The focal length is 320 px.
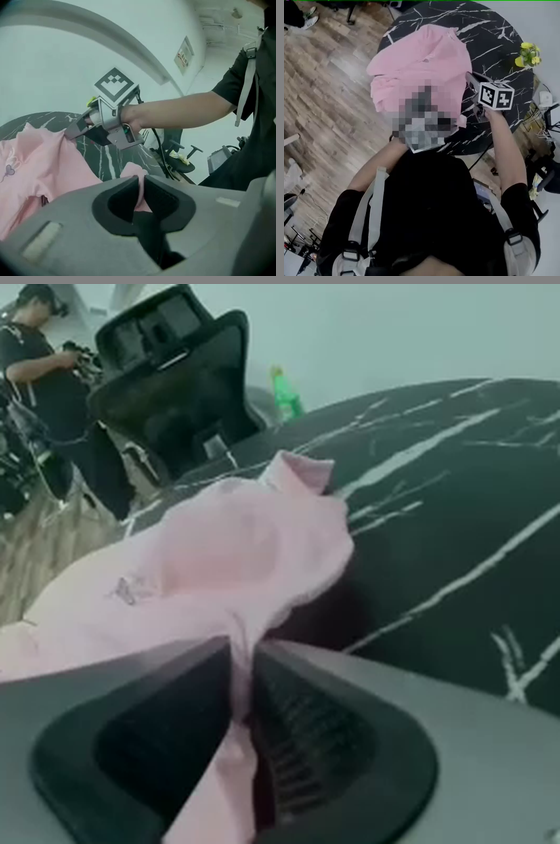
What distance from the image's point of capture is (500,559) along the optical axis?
0.20 metres

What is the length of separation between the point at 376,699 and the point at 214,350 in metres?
0.91

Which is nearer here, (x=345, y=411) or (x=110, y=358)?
(x=345, y=411)

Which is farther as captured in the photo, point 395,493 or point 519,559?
point 395,493

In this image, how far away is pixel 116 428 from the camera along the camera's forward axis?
2.570 ft

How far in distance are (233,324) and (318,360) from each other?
0.35 meters

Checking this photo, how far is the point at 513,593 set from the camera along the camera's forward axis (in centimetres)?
18.3

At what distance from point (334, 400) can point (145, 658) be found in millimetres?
1131

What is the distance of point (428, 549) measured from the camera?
22.8 centimetres

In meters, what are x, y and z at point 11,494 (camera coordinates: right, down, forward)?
(-3.630, -0.755, 3.347)

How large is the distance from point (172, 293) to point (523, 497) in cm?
84.9

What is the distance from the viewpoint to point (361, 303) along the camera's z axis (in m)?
0.62

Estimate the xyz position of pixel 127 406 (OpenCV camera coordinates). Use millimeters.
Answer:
(-423, -419, 727)

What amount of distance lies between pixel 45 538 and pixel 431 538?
3.21 meters

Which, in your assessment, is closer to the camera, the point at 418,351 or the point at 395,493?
the point at 395,493

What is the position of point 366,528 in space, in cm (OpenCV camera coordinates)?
(7.3, -2.9, 26.4)

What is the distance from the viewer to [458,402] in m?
0.32

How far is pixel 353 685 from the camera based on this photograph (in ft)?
0.28

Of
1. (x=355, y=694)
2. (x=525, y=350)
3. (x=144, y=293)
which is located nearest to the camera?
(x=355, y=694)

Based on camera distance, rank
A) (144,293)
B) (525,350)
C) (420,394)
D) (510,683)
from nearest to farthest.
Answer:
1. (510,683)
2. (420,394)
3. (525,350)
4. (144,293)

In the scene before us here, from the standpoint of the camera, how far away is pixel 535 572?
183mm

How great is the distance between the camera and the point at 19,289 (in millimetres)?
1746

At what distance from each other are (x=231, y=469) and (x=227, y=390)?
65.2cm
